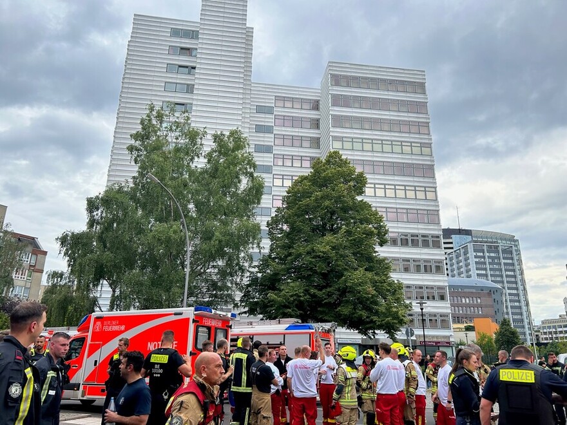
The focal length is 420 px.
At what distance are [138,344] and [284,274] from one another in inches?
509

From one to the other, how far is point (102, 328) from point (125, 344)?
21.9ft

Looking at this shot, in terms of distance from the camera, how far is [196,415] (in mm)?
3502

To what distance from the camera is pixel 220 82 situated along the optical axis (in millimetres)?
47406

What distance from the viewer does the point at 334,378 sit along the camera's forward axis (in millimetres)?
9961

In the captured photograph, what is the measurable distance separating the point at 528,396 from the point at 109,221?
24.1m

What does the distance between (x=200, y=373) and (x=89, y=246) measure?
23861 millimetres

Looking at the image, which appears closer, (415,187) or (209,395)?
(209,395)

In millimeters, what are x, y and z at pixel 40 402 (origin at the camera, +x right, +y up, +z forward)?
(-2053, -1607, 3521)

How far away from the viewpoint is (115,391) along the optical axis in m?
7.47

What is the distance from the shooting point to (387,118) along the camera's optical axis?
1923 inches

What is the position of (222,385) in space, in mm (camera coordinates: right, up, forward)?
(-1181, -3356, 8094)

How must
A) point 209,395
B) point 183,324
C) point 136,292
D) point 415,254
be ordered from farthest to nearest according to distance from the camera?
point 415,254, point 136,292, point 183,324, point 209,395

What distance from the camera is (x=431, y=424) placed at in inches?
497

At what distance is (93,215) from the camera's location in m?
26.1

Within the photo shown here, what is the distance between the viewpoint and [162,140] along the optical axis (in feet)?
90.6

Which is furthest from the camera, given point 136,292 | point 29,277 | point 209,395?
point 29,277

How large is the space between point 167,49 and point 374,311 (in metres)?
39.9

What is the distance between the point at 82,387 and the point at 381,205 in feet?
120

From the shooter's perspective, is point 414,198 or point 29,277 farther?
point 29,277

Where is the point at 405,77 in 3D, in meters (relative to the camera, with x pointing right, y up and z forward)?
(14.85, 16.42, 50.75)

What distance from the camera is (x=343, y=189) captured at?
26.9 meters

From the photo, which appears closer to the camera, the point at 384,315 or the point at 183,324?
the point at 183,324
